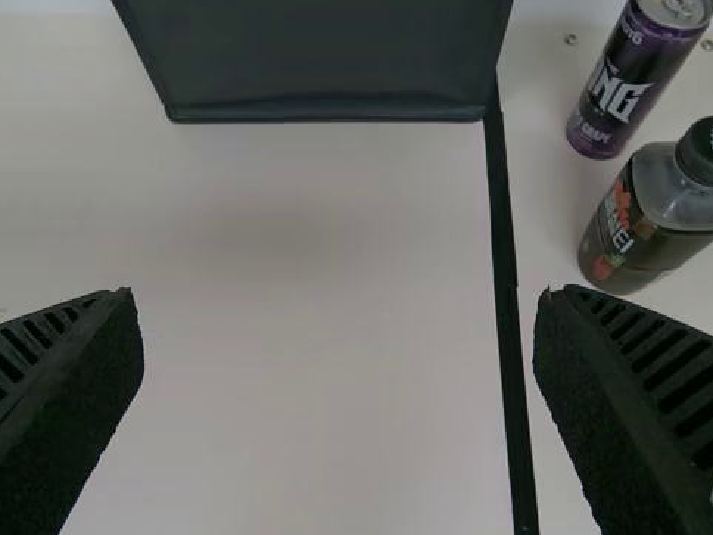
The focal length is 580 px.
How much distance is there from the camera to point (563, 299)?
0.345ft

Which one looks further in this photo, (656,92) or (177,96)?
(177,96)

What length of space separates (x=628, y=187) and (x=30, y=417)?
14.85 inches

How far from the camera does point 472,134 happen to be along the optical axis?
0.53 meters

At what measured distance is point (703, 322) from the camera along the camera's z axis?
449 mm

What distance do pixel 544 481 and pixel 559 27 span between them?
442mm

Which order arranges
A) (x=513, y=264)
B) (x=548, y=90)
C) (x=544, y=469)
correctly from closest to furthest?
1. (x=544, y=469)
2. (x=513, y=264)
3. (x=548, y=90)

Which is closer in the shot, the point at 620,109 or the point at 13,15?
the point at 620,109

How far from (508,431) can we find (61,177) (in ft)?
1.41

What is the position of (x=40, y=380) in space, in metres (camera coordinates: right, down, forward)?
(-0.046, 0.017, 0.086)

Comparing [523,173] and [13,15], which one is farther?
[13,15]

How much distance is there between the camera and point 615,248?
15.83 inches

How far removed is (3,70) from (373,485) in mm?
519

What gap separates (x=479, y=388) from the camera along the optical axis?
43.1cm

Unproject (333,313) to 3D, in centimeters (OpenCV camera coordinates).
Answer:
(-1.8, 3.6, 45.7)

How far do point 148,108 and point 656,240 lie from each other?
0.45 meters

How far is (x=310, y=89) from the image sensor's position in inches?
19.54

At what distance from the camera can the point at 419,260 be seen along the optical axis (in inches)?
18.70

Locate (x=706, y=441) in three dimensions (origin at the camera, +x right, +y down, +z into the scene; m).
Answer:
(0.044, 0.022, 0.070)

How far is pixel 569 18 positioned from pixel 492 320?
33.9 centimetres

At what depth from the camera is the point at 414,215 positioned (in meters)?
0.49

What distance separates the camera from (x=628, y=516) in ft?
0.24

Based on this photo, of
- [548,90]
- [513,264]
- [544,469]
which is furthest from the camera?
[548,90]
